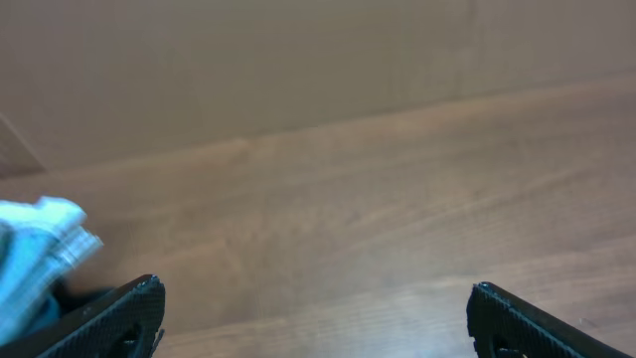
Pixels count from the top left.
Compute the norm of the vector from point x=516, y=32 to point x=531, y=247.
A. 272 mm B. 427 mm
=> B
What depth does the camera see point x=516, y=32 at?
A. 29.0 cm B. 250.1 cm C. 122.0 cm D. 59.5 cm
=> D
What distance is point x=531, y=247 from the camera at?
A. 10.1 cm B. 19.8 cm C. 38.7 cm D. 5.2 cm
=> C
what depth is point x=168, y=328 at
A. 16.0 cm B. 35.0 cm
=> B
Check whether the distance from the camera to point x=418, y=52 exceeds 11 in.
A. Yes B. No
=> A
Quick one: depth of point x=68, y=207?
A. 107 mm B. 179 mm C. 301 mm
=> C
